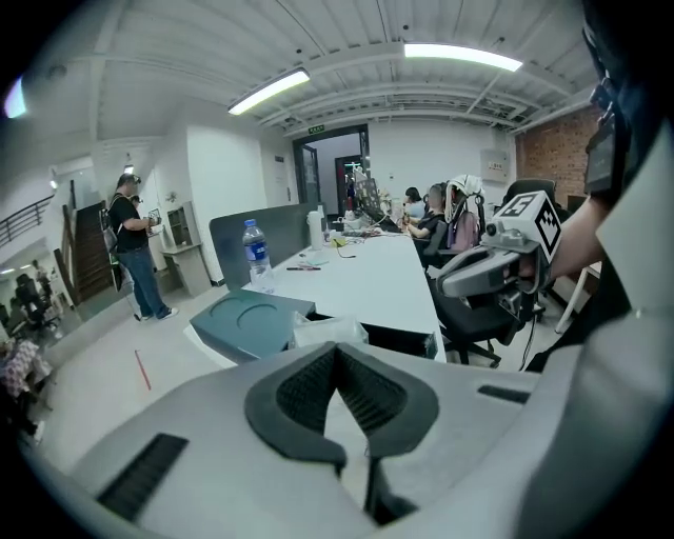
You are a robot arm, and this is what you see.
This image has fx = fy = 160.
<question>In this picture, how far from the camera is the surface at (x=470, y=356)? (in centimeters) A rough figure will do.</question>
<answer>around 84 cm</answer>
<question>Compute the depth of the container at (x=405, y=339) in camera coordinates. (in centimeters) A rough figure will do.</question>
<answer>around 26 cm</answer>
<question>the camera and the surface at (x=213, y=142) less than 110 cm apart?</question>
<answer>no</answer>
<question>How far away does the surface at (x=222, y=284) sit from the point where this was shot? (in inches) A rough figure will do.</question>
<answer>around 87 in</answer>
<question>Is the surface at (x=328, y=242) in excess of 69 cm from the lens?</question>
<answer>yes</answer>
